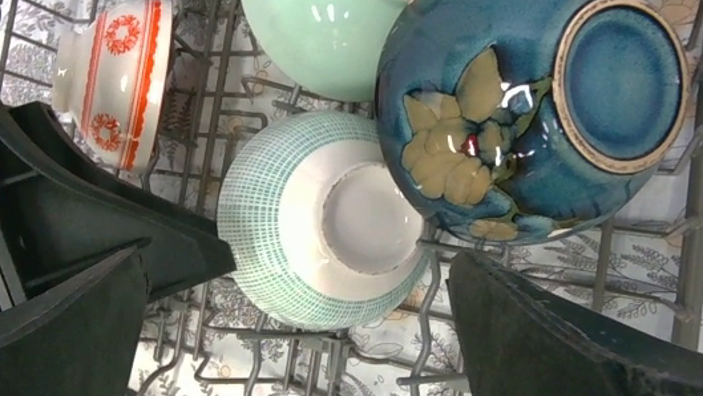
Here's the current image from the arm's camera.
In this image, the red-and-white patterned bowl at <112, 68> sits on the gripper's left.
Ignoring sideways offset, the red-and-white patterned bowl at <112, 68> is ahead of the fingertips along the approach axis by 17.2 centimetres.
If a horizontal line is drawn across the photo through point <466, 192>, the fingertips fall below it.
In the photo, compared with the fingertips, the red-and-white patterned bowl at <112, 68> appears higher.
